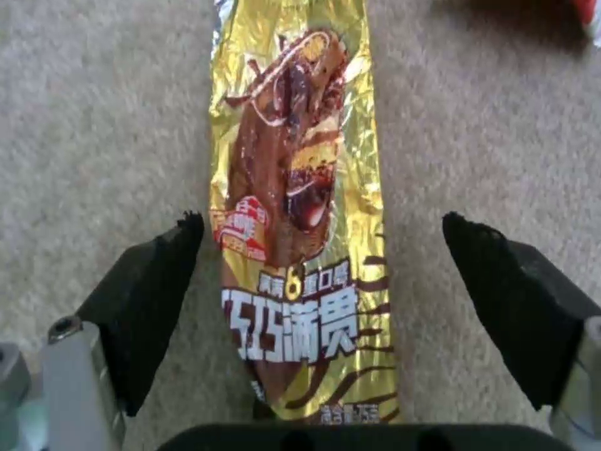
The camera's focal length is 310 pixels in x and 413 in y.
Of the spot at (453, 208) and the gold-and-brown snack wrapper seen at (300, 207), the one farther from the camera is the spot at (453, 208).
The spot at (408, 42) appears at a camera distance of 16.3 centimeters.
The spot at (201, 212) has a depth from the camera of 12.3 centimeters.
